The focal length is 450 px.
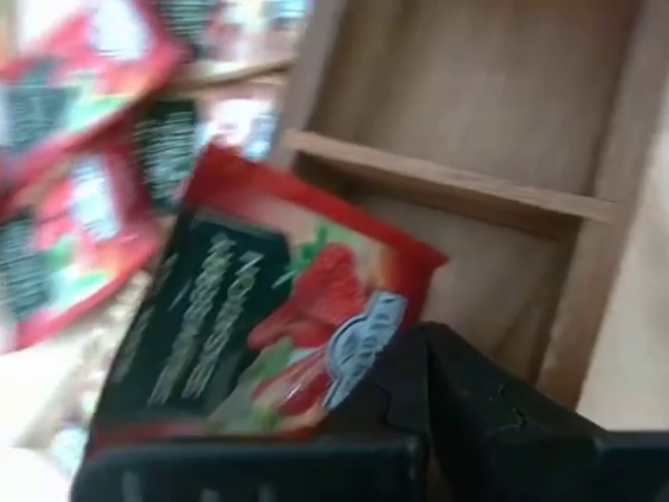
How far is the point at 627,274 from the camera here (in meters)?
0.12

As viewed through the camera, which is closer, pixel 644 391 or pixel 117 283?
pixel 644 391

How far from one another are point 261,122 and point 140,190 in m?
0.05

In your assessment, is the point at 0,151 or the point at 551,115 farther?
the point at 0,151

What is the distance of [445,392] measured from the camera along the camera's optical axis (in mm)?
77

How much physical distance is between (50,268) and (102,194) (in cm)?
3.3

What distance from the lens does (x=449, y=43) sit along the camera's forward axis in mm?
129

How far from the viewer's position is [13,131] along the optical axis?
168 millimetres

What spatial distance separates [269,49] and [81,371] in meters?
0.13

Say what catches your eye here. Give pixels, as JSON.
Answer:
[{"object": "red tea sachet", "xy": [261, 314]}]

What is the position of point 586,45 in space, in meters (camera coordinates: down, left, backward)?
(-0.056, -0.069, -0.117)

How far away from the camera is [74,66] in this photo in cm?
15.8

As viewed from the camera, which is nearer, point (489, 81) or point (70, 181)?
point (489, 81)

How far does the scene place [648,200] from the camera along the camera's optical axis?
0.11m

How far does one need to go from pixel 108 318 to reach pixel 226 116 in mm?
80

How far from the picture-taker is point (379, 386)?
0.231ft

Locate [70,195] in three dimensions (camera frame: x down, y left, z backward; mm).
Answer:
(-19, 89, -162)

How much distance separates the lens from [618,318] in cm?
11.6
